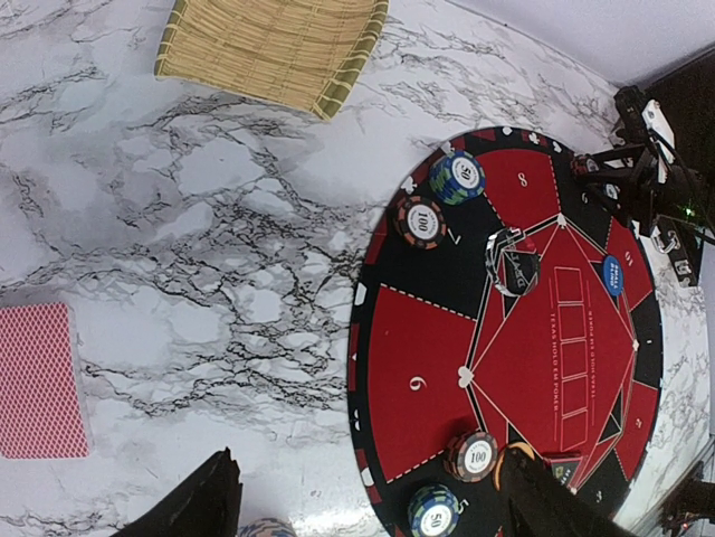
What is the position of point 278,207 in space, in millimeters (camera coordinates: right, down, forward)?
(-57, -46, 246)

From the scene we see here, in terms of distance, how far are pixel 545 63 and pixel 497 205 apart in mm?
280

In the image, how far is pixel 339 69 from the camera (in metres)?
0.248

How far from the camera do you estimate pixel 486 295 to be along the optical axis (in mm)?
299

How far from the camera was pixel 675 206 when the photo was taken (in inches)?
11.43

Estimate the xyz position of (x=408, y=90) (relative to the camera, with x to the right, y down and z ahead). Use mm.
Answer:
(39, -166, 309)

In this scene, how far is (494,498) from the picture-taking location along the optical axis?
272mm

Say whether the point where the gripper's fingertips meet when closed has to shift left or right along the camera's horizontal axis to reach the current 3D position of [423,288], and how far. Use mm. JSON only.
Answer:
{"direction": "right", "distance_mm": 43}

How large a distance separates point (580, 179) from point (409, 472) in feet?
1.171

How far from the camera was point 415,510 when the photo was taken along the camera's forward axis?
0.754 feet

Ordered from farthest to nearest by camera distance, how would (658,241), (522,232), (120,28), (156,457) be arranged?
(658,241), (522,232), (120,28), (156,457)

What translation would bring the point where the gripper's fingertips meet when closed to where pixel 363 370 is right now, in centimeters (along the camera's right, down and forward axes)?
(-0.2, 1.0, 15.5)

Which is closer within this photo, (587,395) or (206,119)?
(206,119)

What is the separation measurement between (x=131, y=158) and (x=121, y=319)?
4.15 inches

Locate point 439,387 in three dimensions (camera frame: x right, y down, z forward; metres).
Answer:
(0.056, 0.082, 0.268)

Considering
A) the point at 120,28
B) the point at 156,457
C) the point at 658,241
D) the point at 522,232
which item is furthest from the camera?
the point at 658,241

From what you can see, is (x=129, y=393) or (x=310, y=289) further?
(x=310, y=289)

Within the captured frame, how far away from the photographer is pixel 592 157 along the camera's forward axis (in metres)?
0.379

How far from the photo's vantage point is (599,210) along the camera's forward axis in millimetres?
398

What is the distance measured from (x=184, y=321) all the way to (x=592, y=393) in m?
0.389

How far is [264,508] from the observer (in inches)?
8.16

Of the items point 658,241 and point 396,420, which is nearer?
point 396,420

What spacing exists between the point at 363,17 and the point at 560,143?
26.6 centimetres

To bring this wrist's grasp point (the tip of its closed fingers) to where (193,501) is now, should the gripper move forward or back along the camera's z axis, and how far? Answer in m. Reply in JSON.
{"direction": "back", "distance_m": 0.027}

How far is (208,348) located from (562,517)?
0.676 ft

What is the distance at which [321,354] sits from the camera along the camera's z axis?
0.241 metres

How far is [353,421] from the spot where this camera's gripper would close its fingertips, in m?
0.153
